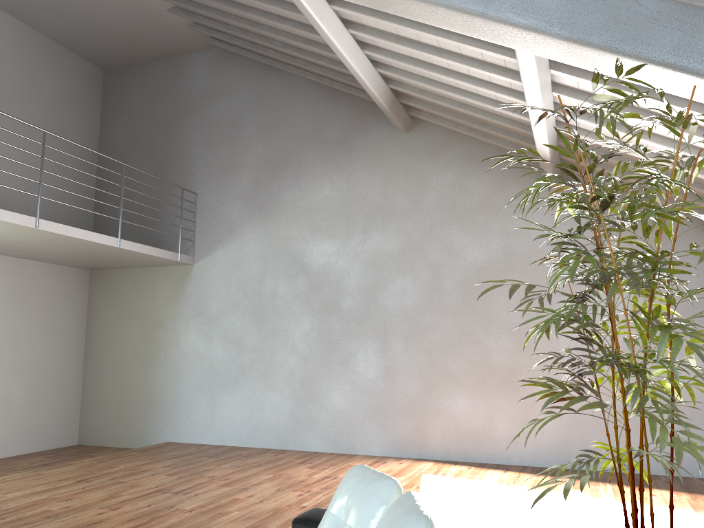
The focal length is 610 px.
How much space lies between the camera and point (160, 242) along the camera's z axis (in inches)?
357

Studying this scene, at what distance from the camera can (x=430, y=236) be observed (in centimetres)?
764

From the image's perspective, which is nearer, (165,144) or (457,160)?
(457,160)

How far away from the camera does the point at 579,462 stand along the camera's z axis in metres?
2.47

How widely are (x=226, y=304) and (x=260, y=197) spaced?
1.57 m

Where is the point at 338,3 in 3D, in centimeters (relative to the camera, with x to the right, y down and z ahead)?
(-12, -225, 527)

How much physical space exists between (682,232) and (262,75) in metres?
5.88

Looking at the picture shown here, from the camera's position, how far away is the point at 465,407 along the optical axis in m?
7.20

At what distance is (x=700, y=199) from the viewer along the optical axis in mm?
2327

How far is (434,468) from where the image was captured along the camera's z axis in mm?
6700

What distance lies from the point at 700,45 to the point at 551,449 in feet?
17.0

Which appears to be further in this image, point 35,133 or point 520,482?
point 35,133

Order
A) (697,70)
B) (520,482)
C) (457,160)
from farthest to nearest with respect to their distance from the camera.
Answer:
(457,160)
(520,482)
(697,70)

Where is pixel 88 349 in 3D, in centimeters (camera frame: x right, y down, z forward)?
(-401, 130, 927)

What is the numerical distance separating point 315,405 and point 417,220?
272 cm

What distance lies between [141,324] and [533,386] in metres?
5.57

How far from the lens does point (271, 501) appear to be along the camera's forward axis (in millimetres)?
5174

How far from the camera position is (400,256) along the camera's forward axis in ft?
25.4

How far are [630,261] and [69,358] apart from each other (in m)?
8.45

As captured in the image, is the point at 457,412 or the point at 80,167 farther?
the point at 80,167

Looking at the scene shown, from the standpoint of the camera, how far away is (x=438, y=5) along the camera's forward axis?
3.16 meters

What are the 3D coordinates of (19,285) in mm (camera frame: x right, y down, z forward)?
(-4508, 294, 8268)

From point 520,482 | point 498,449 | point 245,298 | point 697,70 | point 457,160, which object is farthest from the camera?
point 245,298
